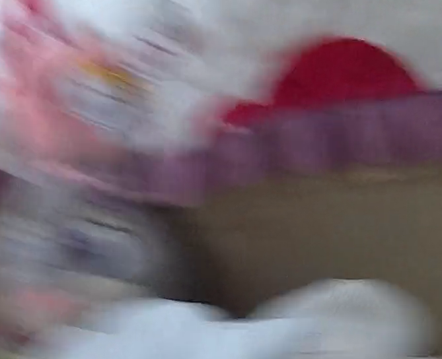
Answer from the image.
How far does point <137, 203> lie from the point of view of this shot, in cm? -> 51.4 centimeters.
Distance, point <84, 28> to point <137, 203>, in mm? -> 203 millimeters.
